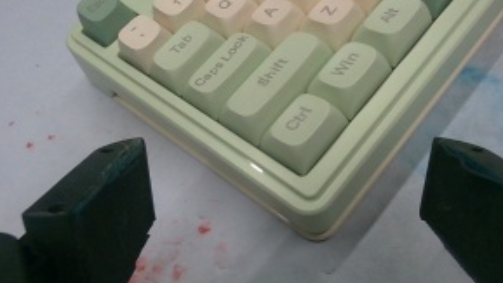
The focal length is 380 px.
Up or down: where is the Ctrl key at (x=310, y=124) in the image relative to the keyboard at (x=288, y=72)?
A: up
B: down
B
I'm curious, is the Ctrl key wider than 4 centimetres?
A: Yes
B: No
B
